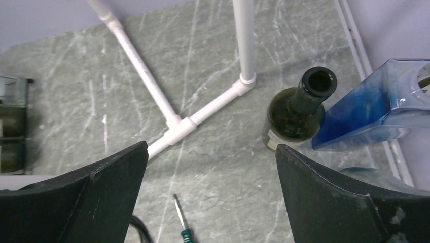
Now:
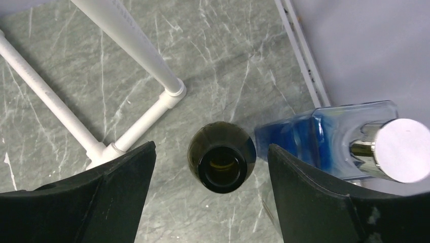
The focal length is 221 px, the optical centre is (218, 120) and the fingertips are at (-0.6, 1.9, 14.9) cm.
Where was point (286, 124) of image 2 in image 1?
[358, 97]
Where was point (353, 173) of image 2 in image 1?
[419, 105]
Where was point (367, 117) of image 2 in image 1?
out of view
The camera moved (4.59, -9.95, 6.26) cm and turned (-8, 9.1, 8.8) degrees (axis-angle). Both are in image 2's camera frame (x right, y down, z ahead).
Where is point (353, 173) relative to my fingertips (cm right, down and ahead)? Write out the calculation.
Same point in image 1: (419, 105)
Lens distortion: small
With the camera's turn undone = (419, 105) rotated by (8, -9.1, -8.8) degrees = (361, 52)
Disparity in y = 52 - 173 = -121 px
Pixels from centre = 52 - 120 = -68 px
Depth = (focal length * move down - pixels from centre * move ahead) / disparity = (221 * (-9.95) - (-68) * 6.26) / (-121) = (-2198.95 - (-425.68)) / (-121) = -1773.27 / (-121) = 14.7 cm
Right of the camera = (x - centre x) * depth / focal length = (353 - 218) * 14.7 / 221 = 9.0 cm
Down from the camera = (y - centre y) * depth / focal length = (173 - 120) * 14.7 / 221 = 3.5 cm
From the fingertips = (right, down, depth) - fingertips = (9.0, 3.5, 14.7) - (-0.6, 1.9, 14.9) = (9.6, 1.6, -0.2) cm
Between the fingers? no
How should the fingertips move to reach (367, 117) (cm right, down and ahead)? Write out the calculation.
Same point in image 1: out of view, so can't triangulate
Depth: about 13.9 cm
Right of the camera = (x - centre x) * depth / focal length = (367 - 218) * 13.9 / 221 = 9.4 cm
Down from the camera = (y - centre y) * depth / focal length = (117 - 120) * 13.9 / 221 = -0.2 cm
From the fingertips = (right, down, depth) - fingertips = (9.4, -0.2, 13.9) - (-0.6, 1.9, 14.9) = (10.0, -2.1, -1.0) cm
Between the fingers? no
